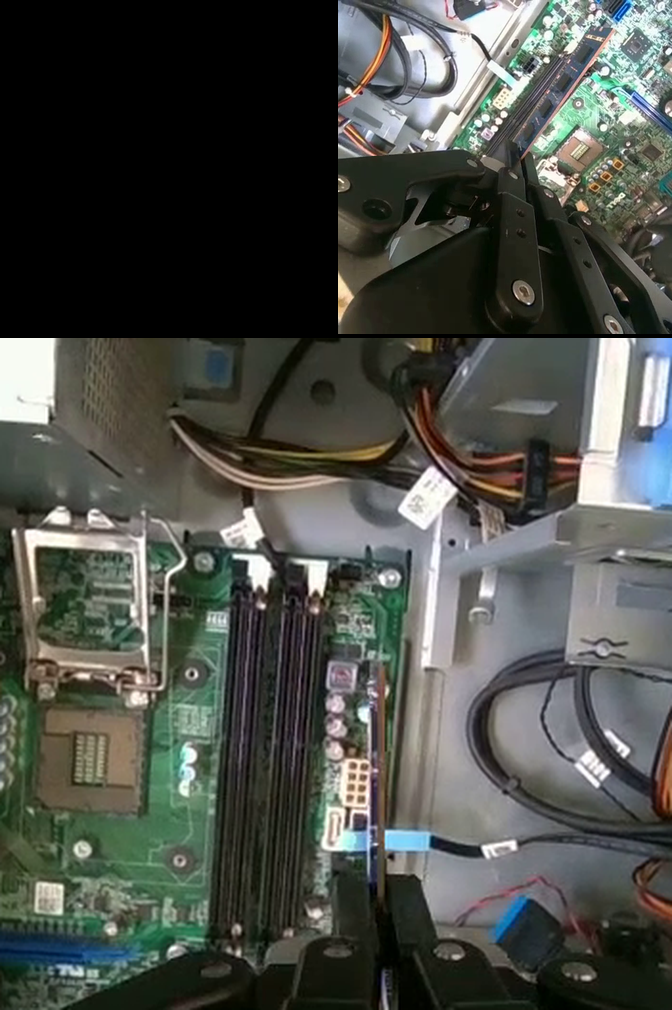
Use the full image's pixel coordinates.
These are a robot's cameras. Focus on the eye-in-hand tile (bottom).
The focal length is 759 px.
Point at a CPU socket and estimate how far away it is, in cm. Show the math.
Position in the image: (90, 750)
Edges: (38, 757), (142, 763)
Size in pixels = √((142 − 38)² + (763 − 757)²) = 104 px
Real size ≈ 4.0 cm
Distance = focal length × real size ÷ size in pixels = 759 × 4.0 ÷ 104 = 29.2 cm
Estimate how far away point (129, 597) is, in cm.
29.1
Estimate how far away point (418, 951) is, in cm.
12.5
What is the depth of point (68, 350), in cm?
15.3
